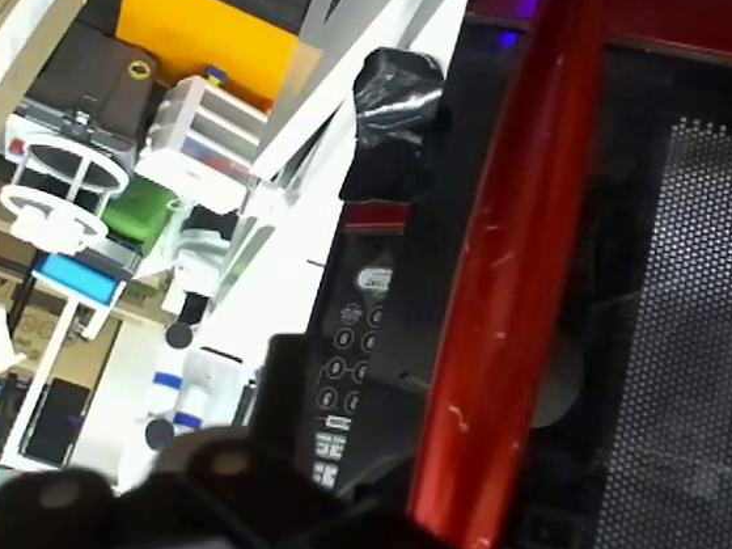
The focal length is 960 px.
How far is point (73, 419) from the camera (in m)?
3.725
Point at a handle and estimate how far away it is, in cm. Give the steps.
Location: (508, 300)
Edge pixels: (462, 245), (567, 269)
Apparent size = sqrt((567 - 462)**2 + (269 - 245)**2) = 108 px
Physical size ~ 2.7 cm
Depth = focal length * physical size / apparent size = 960 * 2.7 / 108 = 24.0 cm
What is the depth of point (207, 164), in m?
2.713
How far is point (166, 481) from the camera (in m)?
0.117
